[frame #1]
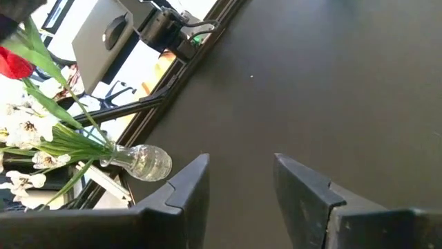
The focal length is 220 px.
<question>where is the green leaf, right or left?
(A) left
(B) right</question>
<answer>(A)</answer>
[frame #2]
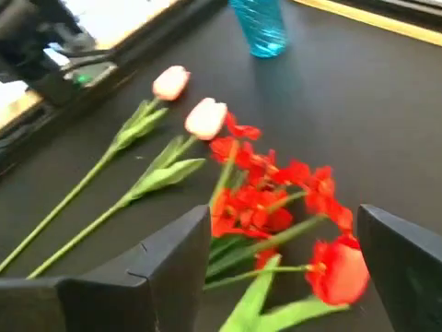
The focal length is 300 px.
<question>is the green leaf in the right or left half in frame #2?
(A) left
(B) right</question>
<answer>(B)</answer>
